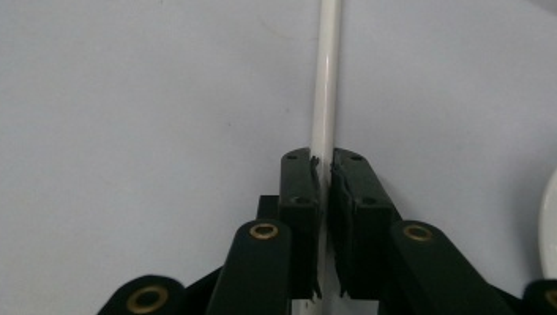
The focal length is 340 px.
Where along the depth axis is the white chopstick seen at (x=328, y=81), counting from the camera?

~5.0 inches

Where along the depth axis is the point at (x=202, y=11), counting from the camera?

~5.6 inches

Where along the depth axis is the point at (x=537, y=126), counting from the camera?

~4.6 inches

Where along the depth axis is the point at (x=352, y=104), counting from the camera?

~4.9 inches

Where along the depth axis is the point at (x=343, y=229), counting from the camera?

~3.0 inches

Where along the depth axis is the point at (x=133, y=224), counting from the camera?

~4.4 inches

